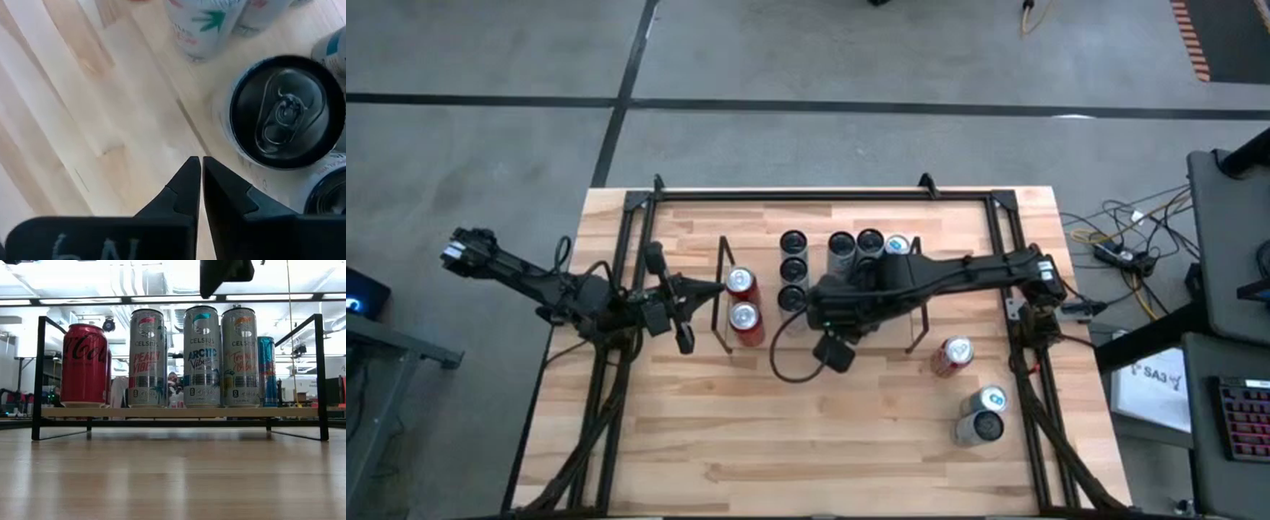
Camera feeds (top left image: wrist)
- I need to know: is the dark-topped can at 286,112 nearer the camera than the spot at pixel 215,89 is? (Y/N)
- Y
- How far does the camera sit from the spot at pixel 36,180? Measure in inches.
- 13.2 in
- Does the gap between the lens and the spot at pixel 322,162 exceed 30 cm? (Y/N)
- N
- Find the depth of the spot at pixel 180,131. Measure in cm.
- 31.3 cm
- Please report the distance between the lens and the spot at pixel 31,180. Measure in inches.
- 13.2 in
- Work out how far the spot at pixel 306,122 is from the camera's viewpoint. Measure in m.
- 0.107 m
